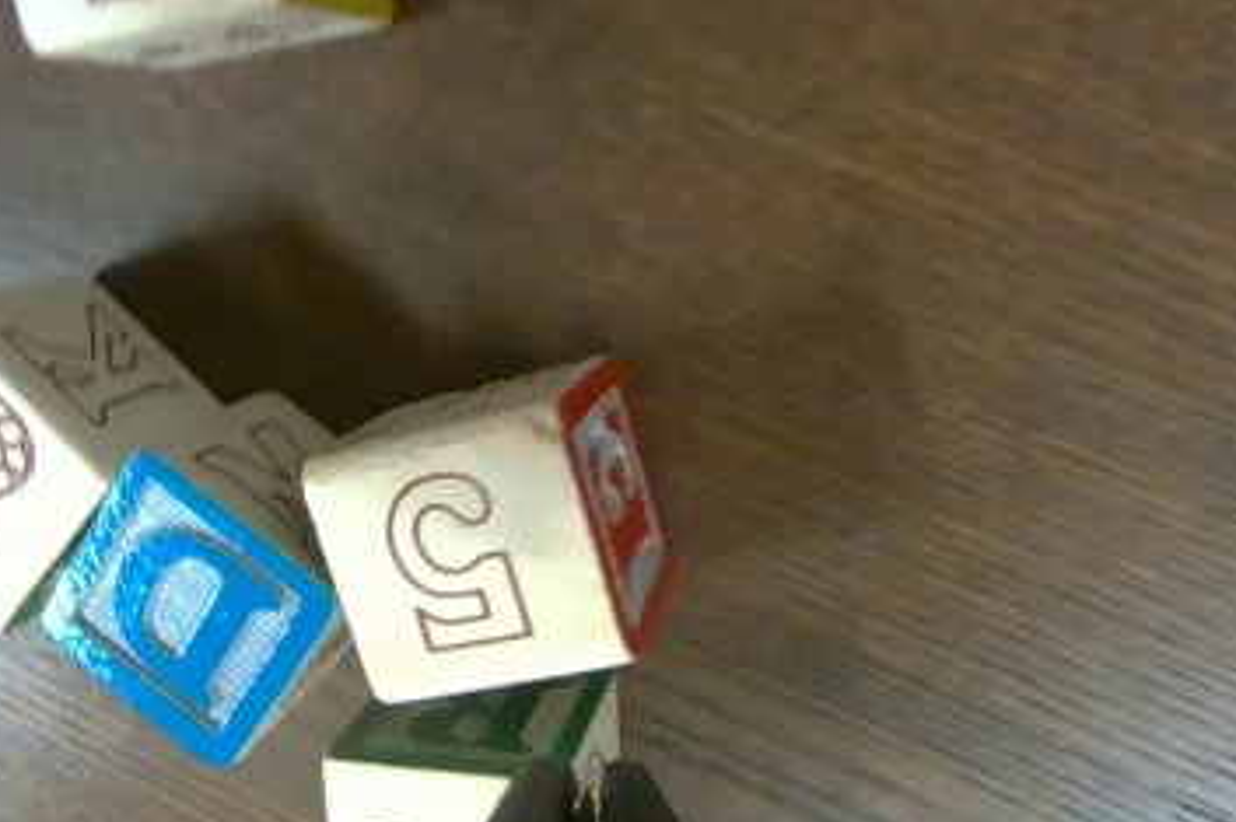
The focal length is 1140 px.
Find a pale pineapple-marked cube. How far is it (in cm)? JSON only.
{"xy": [33, 383], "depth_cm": 13.4}
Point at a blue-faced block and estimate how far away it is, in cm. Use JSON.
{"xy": [187, 610], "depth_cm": 13.1}
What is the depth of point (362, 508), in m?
0.122
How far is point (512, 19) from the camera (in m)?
0.138
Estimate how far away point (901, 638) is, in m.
0.143
